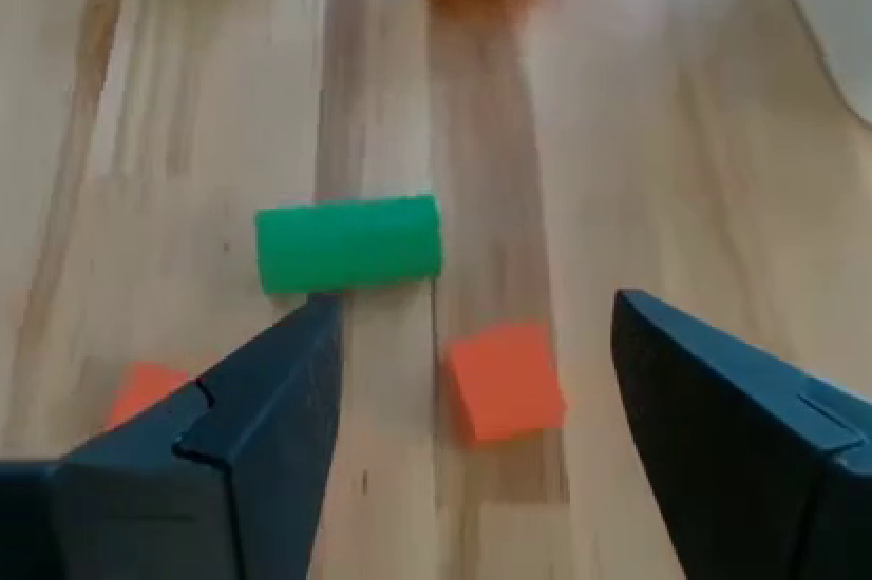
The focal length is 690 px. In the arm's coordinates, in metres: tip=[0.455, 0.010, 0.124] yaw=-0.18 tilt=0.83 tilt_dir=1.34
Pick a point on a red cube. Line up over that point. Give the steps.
Red cube: pixel (503, 384)
Where the gripper would land: (430, 440)
Offset right in the picture ≈ 0.020 m
Offset up in the picture ≈ 0.012 m
Picture right, in the arm's axes = (cos(yaw), sin(yaw)) = (cos(-0.18), sin(-0.18)) = (0.984, -0.179)
Picture up, in the arm's axes = (-sin(yaw), cos(yaw)) = (0.179, 0.984)
Move = offset right · picture right + offset up · picture up = 0.020 · (0.984, -0.179) + 0.012 · (0.179, 0.984) = (0.022, 0.008) m
New position = tip + move = (0.455, 0.010) + (0.022, 0.008) = (0.477, 0.018) m
Length of the move = √(0.022² + 0.008²) = 0.023 m
Already lined up (within 0.02 m)? 0.023 ≥ 0.02, so no
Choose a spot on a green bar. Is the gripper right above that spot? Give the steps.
Green bar: pixel (347, 245)
Where the gripper would land: (430, 440)
Offset right in the picture ≈ -0.029 m
Offset up in the picture ≈ 0.059 m
Picture right, in the arm's axes = (cos(yaw), sin(yaw)) = (cos(-0.18), sin(-0.18)) = (0.984, -0.179)
Picture up, in the arm's axes = (-sin(yaw), cos(yaw)) = (0.179, 0.984)
Move = offset right · picture right + offset up · picture up = -0.029 · (0.984, -0.179) + 0.059 · (0.179, 0.984) = (-0.018, 0.063) m
New position = tip + move = (0.455, 0.010) + (-0.018, 0.063) = (0.437, 0.073) m
Length of the move = √((-0.018)² + 0.063²) = 0.066 m
Lined up (within 0.02 m)? 0.066 ≥ 0.02, so no
